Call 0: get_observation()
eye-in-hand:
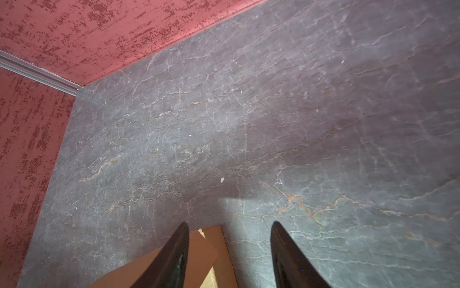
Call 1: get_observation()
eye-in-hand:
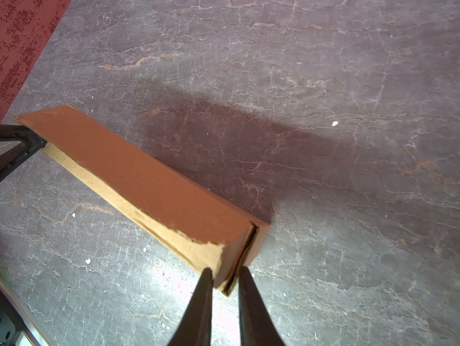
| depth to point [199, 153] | 28.6 cm |
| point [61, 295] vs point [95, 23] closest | Point [61, 295] |
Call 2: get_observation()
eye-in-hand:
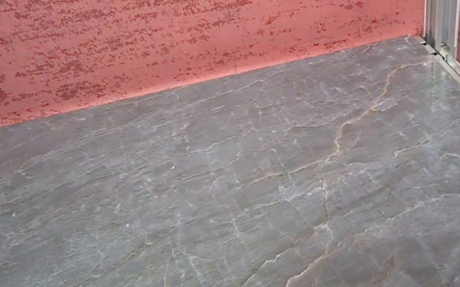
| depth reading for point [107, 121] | 47.3 cm |
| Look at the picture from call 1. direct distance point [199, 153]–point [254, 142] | 8.1 cm |
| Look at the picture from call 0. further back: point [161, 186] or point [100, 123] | Point [100, 123] |
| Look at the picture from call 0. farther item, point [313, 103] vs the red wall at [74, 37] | The red wall at [74, 37] |
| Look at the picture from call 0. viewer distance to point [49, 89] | 59.4 cm |
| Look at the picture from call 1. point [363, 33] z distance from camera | 26.3 cm |
